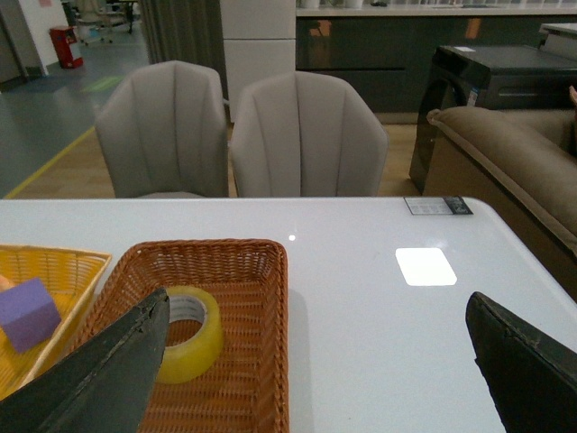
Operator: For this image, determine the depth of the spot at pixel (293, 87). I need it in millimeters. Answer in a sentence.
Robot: The spot at pixel (293, 87) is at a depth of 1026 mm.
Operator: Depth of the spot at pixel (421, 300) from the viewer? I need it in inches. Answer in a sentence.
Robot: The spot at pixel (421, 300) has a depth from the camera of 22.5 in.
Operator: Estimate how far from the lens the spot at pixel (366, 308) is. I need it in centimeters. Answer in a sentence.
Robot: In this image, the depth of the spot at pixel (366, 308) is roughly 55.2 cm.
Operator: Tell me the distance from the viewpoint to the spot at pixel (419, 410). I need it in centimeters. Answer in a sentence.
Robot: The spot at pixel (419, 410) has a depth from the camera of 41.9 cm.
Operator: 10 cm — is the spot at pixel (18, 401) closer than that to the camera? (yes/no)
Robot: yes
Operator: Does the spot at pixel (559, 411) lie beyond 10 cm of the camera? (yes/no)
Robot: no
